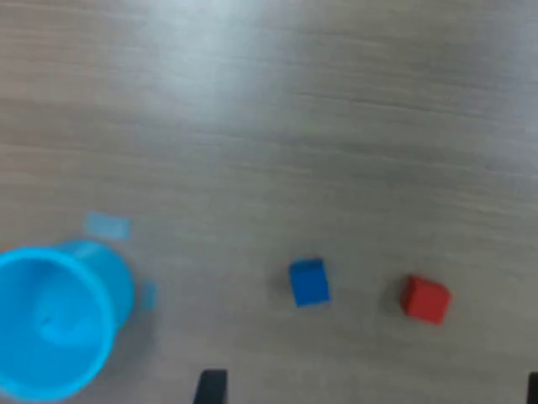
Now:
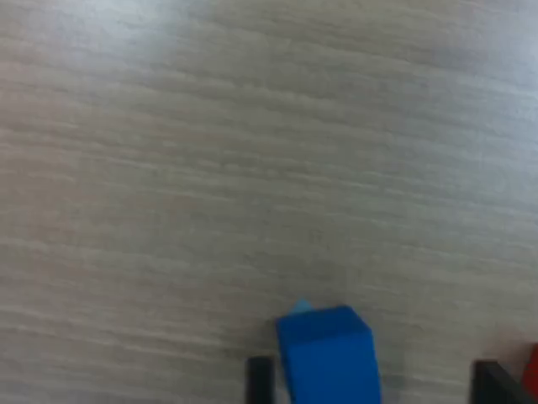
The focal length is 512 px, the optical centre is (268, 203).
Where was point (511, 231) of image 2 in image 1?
[395, 222]
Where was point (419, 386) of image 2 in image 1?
[356, 291]
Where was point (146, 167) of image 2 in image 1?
[233, 201]
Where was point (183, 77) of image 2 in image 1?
[247, 163]
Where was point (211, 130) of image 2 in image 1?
[259, 184]
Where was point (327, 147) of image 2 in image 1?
[309, 189]
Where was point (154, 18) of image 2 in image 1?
[234, 140]
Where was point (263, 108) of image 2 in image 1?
[281, 174]
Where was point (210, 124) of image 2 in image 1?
[259, 182]
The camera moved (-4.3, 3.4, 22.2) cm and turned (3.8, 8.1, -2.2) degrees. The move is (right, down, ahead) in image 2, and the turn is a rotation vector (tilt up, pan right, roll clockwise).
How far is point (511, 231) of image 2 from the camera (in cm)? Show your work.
In image 1: (395, 222)
Lens distortion: small
With the camera's turn undone = (395, 222) rotated by (-3.8, -8.1, 2.2) degrees = (319, 259)
Disparity in x = 319 - 511 = -192 px
Pixels from centre = 319 - 268 = 51 px
Depth = (focal length * move right - pixels from centre * move ahead) / disparity = (512 * (-4.3) - 51 * 22.2) / (-192) = (-2201.6 - 1132.2) / (-192) = -3333.8 / (-192) = 17.4 cm
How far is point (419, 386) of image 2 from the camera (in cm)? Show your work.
In image 1: (356, 291)
Lens distortion: small
With the camera's turn undone = (356, 291) rotated by (-3.8, -8.1, 2.2) degrees = (279, 327)
Disparity in x = 279 - 419 = -140 px
Pixels from centre = 279 - 268 = 11 px
Depth = (focal length * move right - pixels from centre * move ahead) / disparity = (512 * (-4.3) - 11 * 22.2) / (-140) = (-2201.6 - 244.2) / (-140) = -2445.8 / (-140) = 17.5 cm
